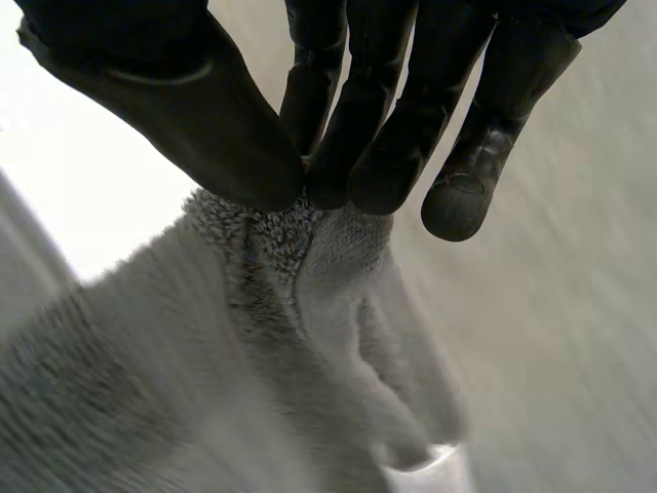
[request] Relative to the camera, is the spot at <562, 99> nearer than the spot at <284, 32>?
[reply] yes
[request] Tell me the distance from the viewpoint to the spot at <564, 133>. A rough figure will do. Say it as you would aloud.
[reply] fifty-two centimetres
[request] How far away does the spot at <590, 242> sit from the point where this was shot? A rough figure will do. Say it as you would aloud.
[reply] fifty-three centimetres
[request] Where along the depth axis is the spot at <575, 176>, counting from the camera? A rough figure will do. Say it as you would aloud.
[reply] fifty-two centimetres
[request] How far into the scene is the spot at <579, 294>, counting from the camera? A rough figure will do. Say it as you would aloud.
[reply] fifty-four centimetres
